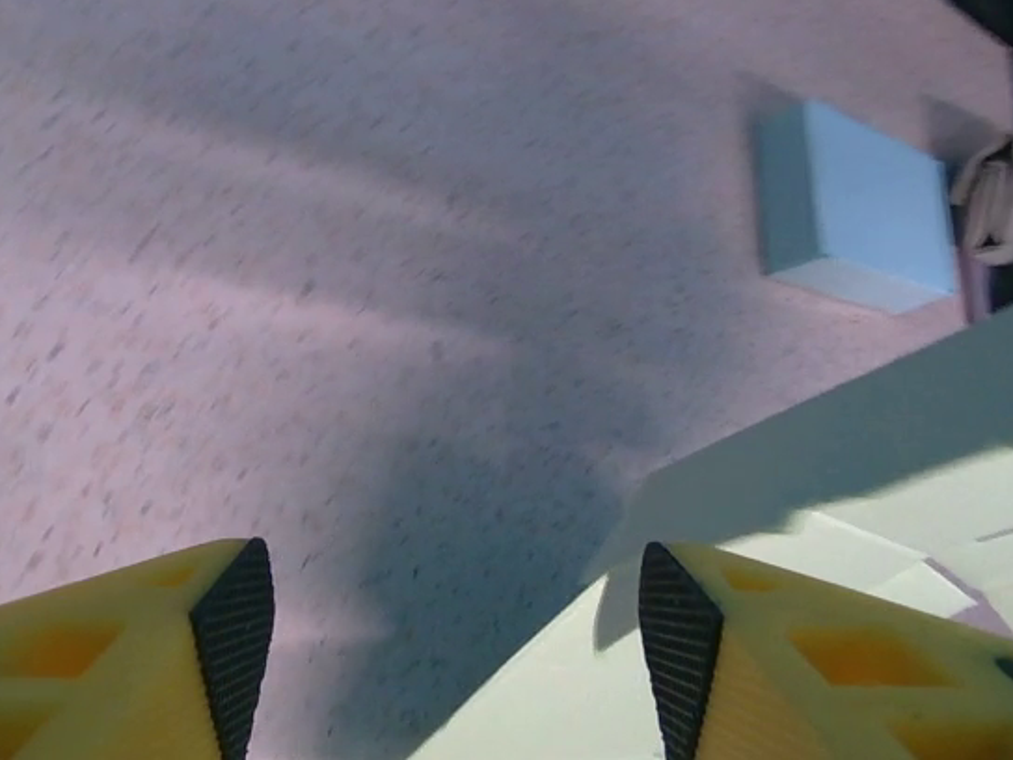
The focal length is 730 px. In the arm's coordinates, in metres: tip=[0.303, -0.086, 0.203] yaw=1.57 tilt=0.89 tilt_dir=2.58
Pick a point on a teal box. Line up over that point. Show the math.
Teal box: pixel (850, 200)
Where the gripper would land: (156, 525)
Gap right in the image ≈ 0.378 m
Gap up in the image ≈ 0.187 m
Image right, in the arm's axes = (cos(yaw), sin(yaw)) = (cos(1.57), sin(1.57)) = (0.001, 1.000)
Image up, in the arm's axes = (-sin(yaw), cos(yaw)) = (-1.000, 0.001)
Move = gap right × image right + gap up × image up = 0.378 × (0.001, 1.000) + 0.187 × (-1.000, 0.001) = (-0.187, 0.378) m
New position = tip + move = (0.303, -0.086) + (-0.187, 0.378) = (0.116, 0.292) m
Length of the move = √((-0.187)² + 0.378²) = 0.422 m
Lined up already (within 0.02 m)? 0.422 ≥ 0.02, so no
